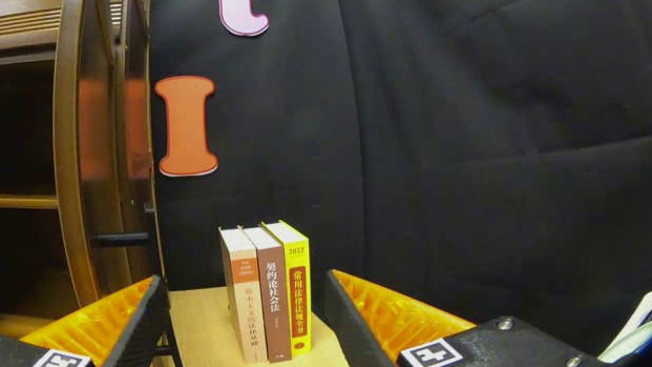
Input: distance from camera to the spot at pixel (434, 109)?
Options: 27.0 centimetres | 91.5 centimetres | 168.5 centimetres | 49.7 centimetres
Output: 91.5 centimetres
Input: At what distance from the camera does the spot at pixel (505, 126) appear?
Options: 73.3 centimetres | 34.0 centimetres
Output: 73.3 centimetres
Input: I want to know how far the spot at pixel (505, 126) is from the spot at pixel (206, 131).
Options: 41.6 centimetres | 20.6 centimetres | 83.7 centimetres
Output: 83.7 centimetres
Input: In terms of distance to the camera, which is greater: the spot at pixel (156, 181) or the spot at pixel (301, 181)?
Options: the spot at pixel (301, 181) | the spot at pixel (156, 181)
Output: the spot at pixel (301, 181)
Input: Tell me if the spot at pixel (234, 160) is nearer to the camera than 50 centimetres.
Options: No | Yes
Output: No
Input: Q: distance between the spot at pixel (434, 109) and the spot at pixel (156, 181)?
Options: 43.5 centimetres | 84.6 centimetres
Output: 84.6 centimetres
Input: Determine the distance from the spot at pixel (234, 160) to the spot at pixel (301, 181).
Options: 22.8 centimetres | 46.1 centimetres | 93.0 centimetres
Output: 22.8 centimetres
